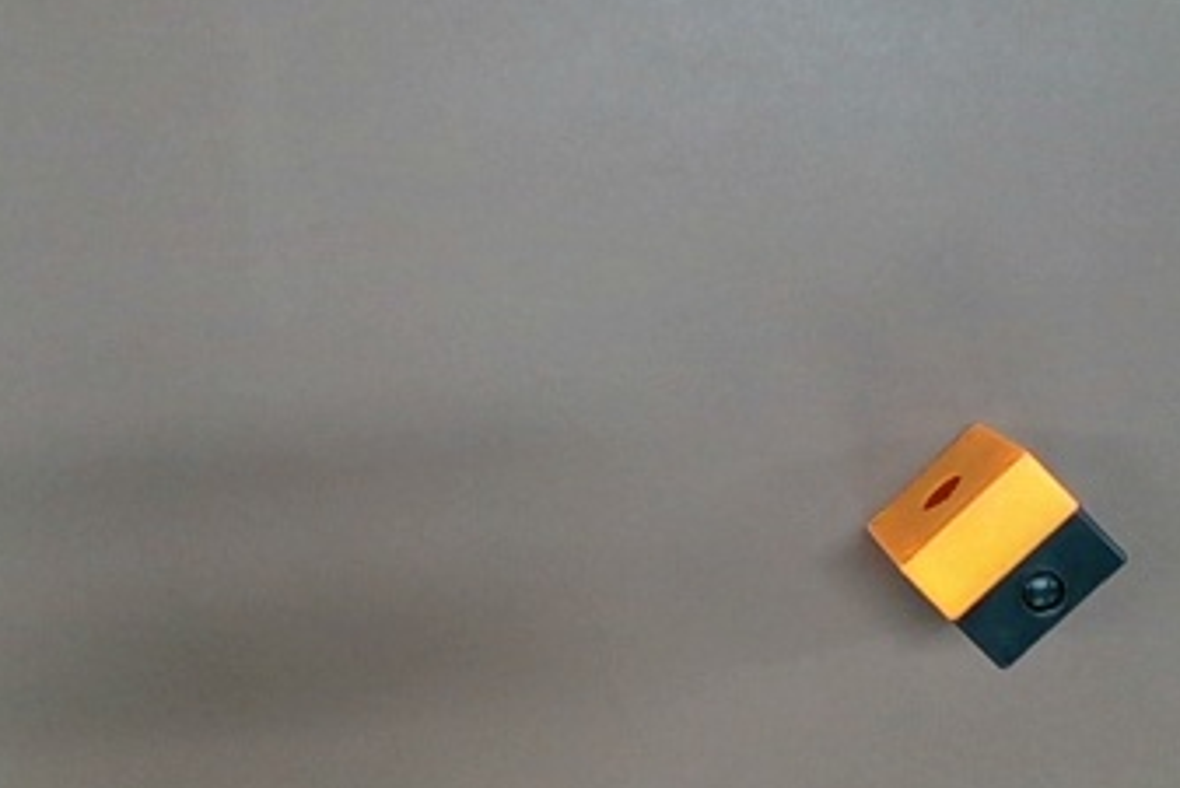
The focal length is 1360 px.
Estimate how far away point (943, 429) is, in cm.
62.2
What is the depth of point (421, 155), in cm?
60.8
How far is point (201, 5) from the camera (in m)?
0.600
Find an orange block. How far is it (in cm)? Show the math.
Pixel: (982, 506)
Edges: (911, 578), (1030, 459)
Size in the image = sqrt((1030 - 911)**2 + (578 - 459)**2) = 168 px
Actual size ~ 6.8 cm
Distance from the camera = focal length * actual size / size in the image = 1360 * 6.8 / 168 = 55.0 cm
